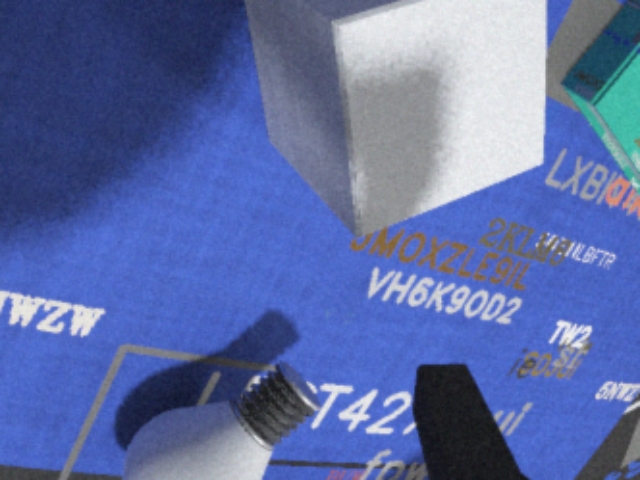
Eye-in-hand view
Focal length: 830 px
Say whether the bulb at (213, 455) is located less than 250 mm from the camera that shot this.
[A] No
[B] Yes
B
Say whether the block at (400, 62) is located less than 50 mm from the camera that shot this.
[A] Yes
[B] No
B
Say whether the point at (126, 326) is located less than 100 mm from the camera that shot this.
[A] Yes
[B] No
B
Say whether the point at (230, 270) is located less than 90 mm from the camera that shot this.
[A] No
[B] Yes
A
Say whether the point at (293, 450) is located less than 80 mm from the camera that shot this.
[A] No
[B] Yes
A
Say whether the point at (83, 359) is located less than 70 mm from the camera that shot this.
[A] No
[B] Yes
A
